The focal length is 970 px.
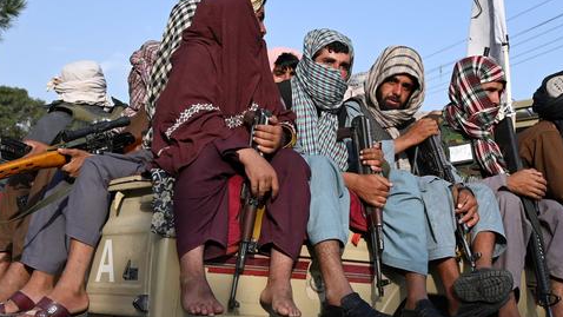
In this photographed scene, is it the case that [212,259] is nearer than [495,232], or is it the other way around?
[212,259]

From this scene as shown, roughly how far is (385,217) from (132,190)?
1.20 m

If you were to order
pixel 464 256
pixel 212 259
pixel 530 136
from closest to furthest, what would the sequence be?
pixel 212 259 → pixel 464 256 → pixel 530 136

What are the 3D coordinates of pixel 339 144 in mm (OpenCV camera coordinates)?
(310, -75, 5143)

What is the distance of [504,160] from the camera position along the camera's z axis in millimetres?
5569

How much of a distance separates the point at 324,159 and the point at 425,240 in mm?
649

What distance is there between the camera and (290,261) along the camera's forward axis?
13.4 ft

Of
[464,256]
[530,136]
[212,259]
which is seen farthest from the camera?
[530,136]

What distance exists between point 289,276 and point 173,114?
87 centimetres

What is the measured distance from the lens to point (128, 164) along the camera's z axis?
15.7 feet

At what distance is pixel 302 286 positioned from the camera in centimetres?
423

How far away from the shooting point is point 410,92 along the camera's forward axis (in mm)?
5741

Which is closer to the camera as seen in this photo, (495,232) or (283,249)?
(283,249)

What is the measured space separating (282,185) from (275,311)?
0.55 m

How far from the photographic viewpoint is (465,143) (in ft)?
18.9

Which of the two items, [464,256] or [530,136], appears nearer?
[464,256]

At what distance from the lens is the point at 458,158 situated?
5757mm

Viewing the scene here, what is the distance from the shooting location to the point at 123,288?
4261 millimetres

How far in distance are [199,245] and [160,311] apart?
1.01ft

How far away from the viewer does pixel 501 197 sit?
517 cm

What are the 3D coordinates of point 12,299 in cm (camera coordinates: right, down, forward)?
(-125, 66, 453)

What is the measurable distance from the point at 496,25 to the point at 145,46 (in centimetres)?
417

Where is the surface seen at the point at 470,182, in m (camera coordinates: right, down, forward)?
(1.04, 0.13, 5.31)
